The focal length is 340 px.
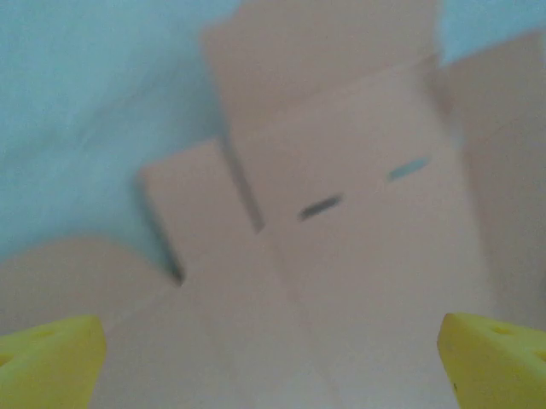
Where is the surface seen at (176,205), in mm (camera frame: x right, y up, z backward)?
(-39, 0, -143)

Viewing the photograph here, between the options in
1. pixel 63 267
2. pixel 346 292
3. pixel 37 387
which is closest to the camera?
pixel 37 387

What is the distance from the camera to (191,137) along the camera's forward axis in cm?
15.4

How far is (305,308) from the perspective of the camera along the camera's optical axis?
17.2 centimetres

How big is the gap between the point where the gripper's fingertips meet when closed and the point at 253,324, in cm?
7.0

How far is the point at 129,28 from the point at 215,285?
120 mm

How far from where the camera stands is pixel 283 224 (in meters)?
0.166

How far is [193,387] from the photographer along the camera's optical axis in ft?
0.473

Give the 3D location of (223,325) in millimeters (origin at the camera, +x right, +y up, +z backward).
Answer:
(-21, -55, -153)

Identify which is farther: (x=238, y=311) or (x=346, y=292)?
(x=346, y=292)

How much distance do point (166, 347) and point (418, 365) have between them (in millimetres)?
156

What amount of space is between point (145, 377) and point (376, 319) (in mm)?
125

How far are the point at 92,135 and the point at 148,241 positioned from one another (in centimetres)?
4.8

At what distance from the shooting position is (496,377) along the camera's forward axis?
0.235ft

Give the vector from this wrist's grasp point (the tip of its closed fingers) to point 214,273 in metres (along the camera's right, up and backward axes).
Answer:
(-0.025, 0.004, -0.059)

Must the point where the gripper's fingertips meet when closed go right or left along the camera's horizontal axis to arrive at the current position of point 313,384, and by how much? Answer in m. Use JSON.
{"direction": "right", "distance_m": 0.023}

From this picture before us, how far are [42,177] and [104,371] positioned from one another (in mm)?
78

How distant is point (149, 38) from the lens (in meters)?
0.148

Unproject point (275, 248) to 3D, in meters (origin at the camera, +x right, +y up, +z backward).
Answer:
(0.003, -0.021, -0.165)

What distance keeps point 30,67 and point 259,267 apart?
12.4cm

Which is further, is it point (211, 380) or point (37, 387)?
point (211, 380)

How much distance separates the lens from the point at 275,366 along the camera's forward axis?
0.536 feet

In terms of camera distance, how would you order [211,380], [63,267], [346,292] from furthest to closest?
[346,292], [211,380], [63,267]

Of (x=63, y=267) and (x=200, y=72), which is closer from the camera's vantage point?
(x=63, y=267)

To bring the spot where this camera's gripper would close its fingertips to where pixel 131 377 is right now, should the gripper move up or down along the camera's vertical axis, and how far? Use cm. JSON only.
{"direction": "down", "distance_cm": 3.4}

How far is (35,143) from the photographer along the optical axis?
0.125 meters

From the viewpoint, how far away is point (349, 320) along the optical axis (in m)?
0.183
